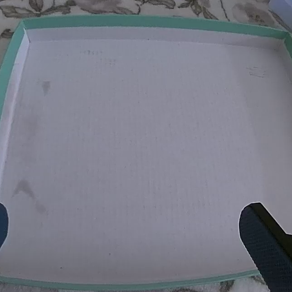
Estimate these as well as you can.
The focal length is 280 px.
1. Compare the depth of pixel (95, 217) and pixel (277, 23); which is closer to the camera?
Pixel (95, 217)
2. What's the distance to pixel (174, 163) from the camera position?
Approx. 22.0 centimeters
3. Is it the case that pixel (10, 96) is closer to the camera than pixel (60, 4)?
Yes
4. How far away from the viewer does pixel (280, 144) sit?
Approx. 23.8 centimeters
5. Quick one: depth of pixel (189, 120)?
Approx. 23.8 centimeters
